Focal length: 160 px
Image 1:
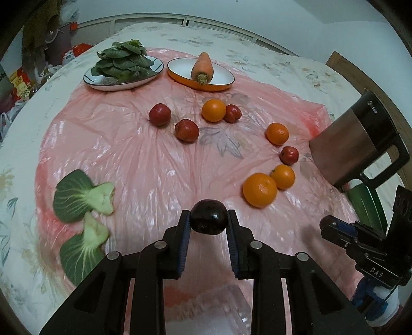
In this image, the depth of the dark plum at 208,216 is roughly 4 in.
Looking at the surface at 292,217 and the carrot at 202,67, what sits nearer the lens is the surface at 292,217.
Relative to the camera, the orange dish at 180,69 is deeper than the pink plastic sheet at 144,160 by 6 in.
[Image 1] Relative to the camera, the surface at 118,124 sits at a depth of 7 in.
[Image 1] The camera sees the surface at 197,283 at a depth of 5 in.
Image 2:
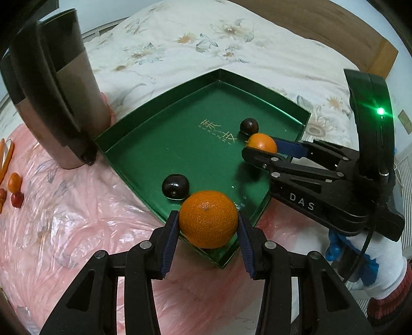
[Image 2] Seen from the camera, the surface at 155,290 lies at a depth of 4 in.
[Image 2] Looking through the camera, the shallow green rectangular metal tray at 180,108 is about 10 in away.
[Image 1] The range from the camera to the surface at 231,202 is 7 in.
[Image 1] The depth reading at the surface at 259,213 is 7 in.
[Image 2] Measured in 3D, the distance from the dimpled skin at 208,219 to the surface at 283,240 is 4 in.
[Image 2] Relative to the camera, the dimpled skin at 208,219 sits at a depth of 4 in.
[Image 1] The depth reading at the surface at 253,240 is 3 in.
